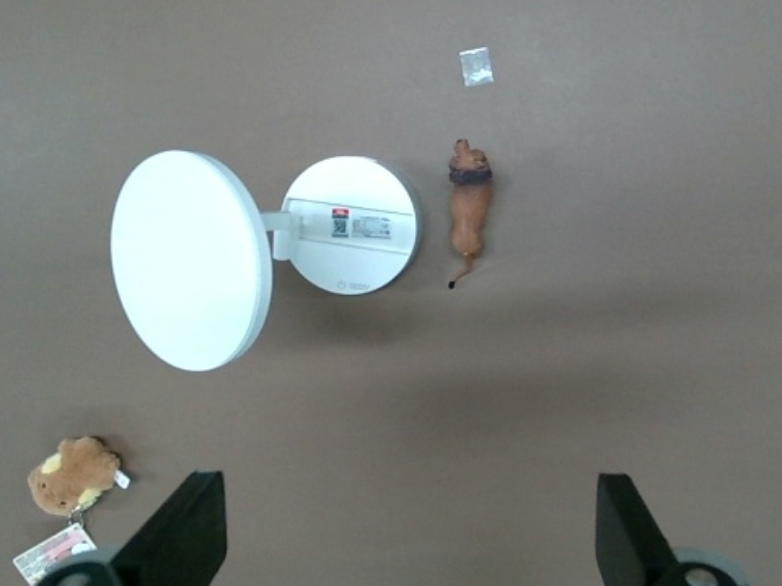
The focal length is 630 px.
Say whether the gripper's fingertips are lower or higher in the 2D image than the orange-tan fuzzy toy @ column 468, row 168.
lower
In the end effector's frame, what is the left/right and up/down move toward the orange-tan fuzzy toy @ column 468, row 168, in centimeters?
2.1 to the right; 9.6 up
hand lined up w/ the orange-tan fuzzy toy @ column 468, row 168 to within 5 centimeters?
no
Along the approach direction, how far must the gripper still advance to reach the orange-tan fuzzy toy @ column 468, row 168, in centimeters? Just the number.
32.1
